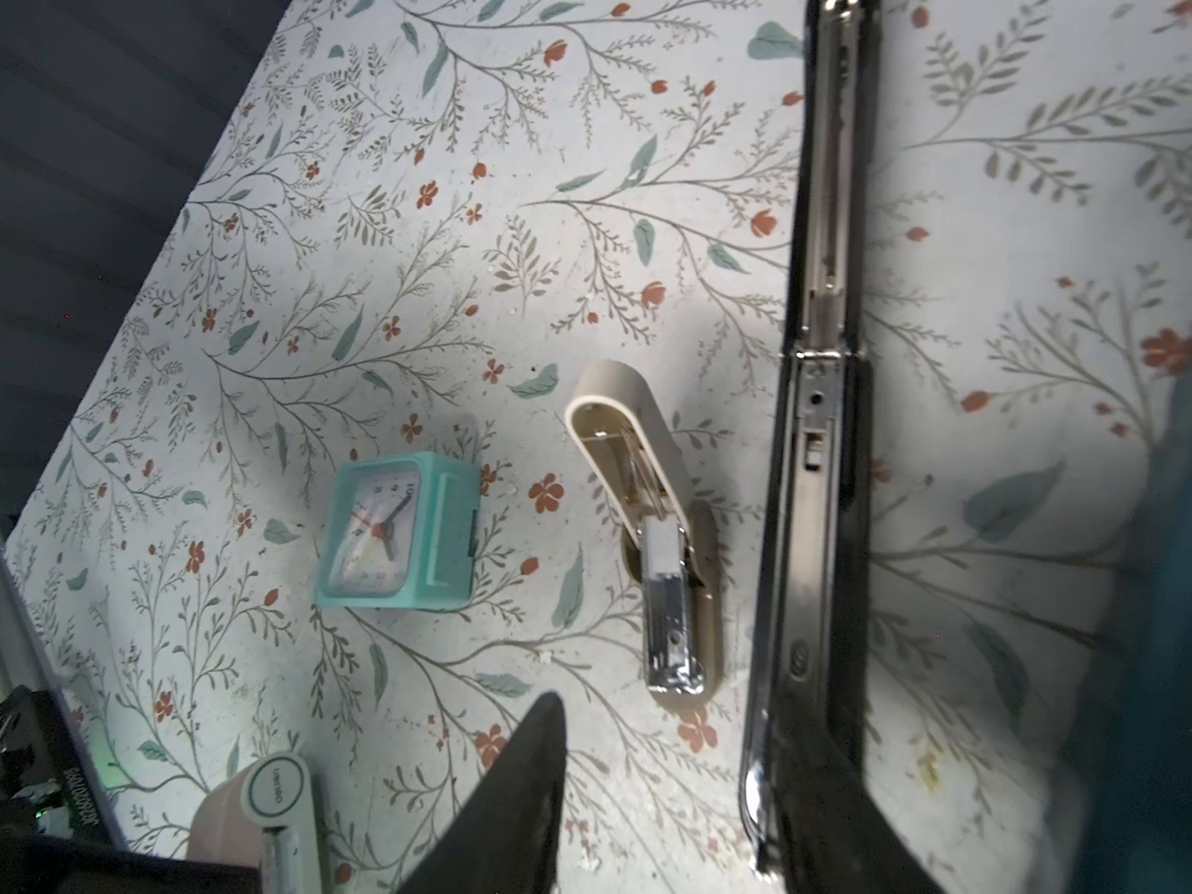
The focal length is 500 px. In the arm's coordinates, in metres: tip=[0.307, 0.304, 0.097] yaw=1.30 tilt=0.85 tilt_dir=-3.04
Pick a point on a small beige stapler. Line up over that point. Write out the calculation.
Small beige stapler: at (647, 495)
Spot straight below the gripper: (750, 676)
Error right in the image ≈ -0.028 m
Error up in the image ≈ 0.053 m
Image right, in the arm's axes = (cos(yaw), sin(yaw)) = (cos(1.30), sin(1.30)) = (0.267, 0.964)
Image up, in the arm's axes = (-sin(yaw), cos(yaw)) = (-0.964, 0.267)
Move = error right × image right + error up × image up = -0.028 × (0.267, 0.964) + 0.053 × (-0.964, 0.267) = (-0.059, -0.013) m
Goal = tip + move = (0.307, 0.304) + (-0.059, -0.013) = (0.248, 0.291) m
Length of the move = √((-0.059)² + (-0.013)²) = 0.060 m
Already lined up (within 0.02 m)? 0.060 ≥ 0.02, so no
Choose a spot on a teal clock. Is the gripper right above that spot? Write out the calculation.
Teal clock: at (399, 535)
Spot straight below the gripper: (750, 676)
Error right in the image ≈ -0.147 m
Error up in the image ≈ 0.047 m
Image right, in the arm's axes = (cos(yaw), sin(yaw)) = (cos(1.30), sin(1.30)) = (0.267, 0.964)
Image up, in the arm's axes = (-sin(yaw), cos(yaw)) = (-0.964, 0.267)
Move = error right × image right + error up × image up = -0.147 × (0.267, 0.964) + 0.047 × (-0.964, 0.267) = (-0.085, -0.129) m
Goal = tip + move = (0.307, 0.304) + (-0.085, -0.129) = (0.222, 0.175) m
Length of the move = √((-0.085)² + (-0.129)²) = 0.154 m
Lined up (within 0.02 m)? 0.154 ≥ 0.02, so no
